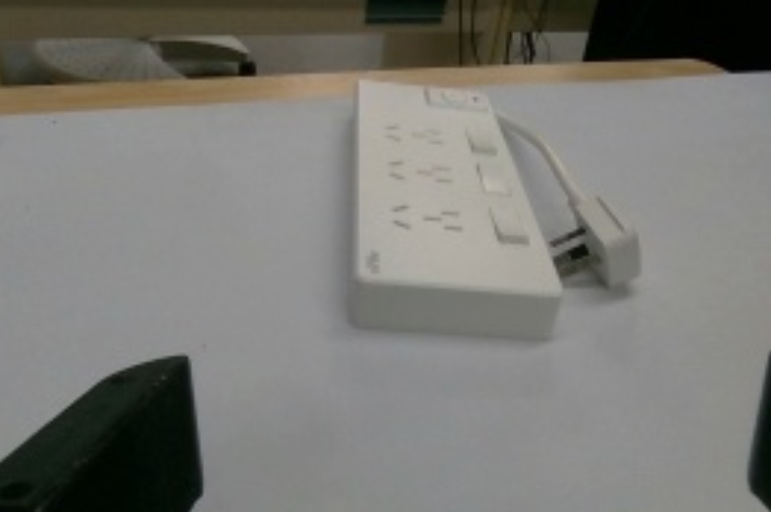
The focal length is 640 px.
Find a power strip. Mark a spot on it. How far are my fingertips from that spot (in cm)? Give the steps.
Where the fingertips would meet: pixel (464, 381), depth ≈ 11.2 cm
Power strip: pixel (439, 213), depth ≈ 29.1 cm
Forward = object depth - fingertip depth = 29.1 - 11.2 = 17.9 cm
Right of the fingertips ≈ 0.6 cm
Down from the fingertips ≈ -6.6 cm
Distance = sqrt(forward^2 + right^2 + down^2) = sqrt(17.9^2 + 0.6^2 + (-6.6)^2) = 19.1 cm
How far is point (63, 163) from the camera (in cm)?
32.6
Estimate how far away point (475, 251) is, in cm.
27.2
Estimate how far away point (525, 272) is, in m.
0.266
